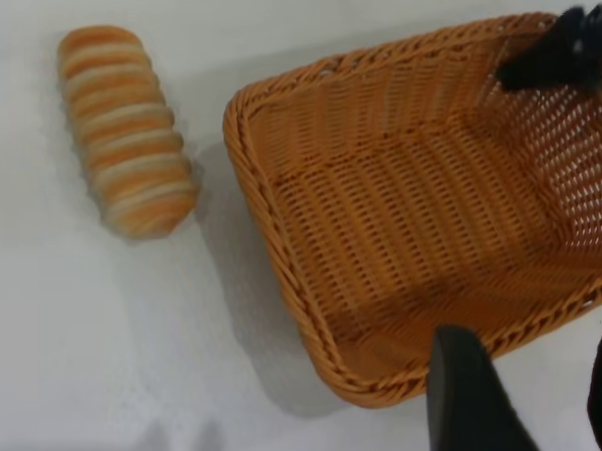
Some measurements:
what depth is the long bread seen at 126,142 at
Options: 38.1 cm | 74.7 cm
38.1 cm
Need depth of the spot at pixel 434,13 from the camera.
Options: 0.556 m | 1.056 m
0.556 m
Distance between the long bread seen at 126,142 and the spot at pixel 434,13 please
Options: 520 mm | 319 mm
319 mm
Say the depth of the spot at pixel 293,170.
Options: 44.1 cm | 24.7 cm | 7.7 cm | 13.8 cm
44.1 cm
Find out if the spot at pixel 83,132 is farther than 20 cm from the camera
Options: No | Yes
Yes
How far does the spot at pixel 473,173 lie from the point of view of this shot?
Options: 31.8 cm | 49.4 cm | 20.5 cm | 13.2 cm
49.4 cm
